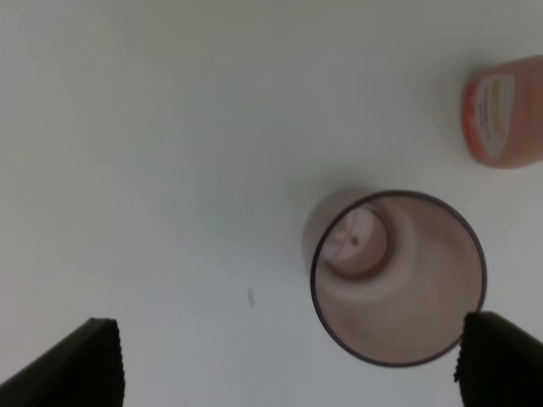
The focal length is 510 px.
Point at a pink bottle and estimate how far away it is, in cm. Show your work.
Location: (502, 109)
Endpoints: (502, 64), (502, 167)
Size in the image = 167 - 64 = 103 px
Actual size ≈ 5.4 cm
Depth = focal length · actual size / size in the image = 510 · 5.4 / 103 = 26.7 cm
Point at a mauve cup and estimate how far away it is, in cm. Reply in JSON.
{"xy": [394, 259], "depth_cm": 29.7}
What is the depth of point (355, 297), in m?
0.299
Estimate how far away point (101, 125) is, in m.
0.297
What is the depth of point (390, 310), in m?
0.260
